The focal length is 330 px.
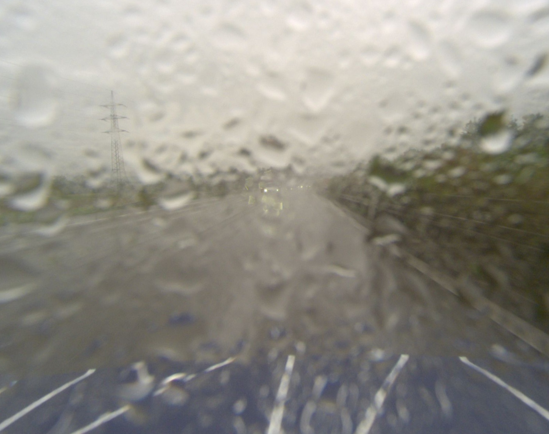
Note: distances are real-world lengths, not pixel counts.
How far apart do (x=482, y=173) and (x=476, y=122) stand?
5487 cm

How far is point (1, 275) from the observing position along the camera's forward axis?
7.16 meters

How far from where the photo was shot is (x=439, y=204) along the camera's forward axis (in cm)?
765

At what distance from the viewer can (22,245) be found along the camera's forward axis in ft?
36.0

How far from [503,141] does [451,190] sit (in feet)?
153

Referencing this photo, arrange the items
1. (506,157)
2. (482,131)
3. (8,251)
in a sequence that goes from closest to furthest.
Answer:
(506,157), (8,251), (482,131)

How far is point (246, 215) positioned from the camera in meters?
18.4

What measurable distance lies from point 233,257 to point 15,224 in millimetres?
14990

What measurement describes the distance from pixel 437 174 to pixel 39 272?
1006 centimetres

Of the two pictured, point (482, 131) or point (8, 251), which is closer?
point (8, 251)

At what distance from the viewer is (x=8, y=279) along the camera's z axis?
6.72 m

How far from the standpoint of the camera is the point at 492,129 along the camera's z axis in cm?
4935

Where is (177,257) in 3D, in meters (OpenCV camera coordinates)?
(-2.31, 0.93, 8.28)

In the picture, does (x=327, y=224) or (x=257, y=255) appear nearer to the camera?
(x=257, y=255)

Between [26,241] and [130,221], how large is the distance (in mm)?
5648

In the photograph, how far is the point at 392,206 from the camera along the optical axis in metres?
10.0

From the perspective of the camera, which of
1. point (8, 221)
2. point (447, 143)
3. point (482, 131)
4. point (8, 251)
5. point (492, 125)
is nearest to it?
point (8, 251)

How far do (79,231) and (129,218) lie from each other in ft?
17.6

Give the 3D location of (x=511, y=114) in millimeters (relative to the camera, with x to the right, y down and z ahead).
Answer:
(34145, -14792, 45009)

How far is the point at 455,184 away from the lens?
821 cm

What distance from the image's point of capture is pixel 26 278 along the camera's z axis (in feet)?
22.6

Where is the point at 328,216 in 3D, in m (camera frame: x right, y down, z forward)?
(2.25, -0.07, 13.68)
